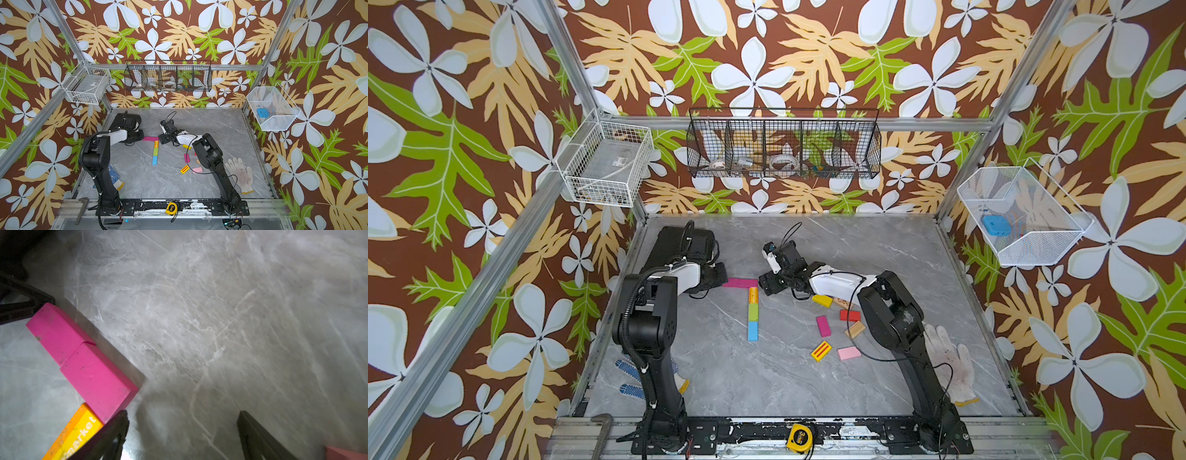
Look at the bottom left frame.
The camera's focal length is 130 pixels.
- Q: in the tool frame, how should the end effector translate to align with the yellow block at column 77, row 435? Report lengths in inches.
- 3.0 in to the left, then 0.4 in down
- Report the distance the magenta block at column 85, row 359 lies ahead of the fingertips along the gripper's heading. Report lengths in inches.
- 1.1 in
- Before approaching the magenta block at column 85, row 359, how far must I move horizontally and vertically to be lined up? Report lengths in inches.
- 3.2 in to the left, then 1.2 in up
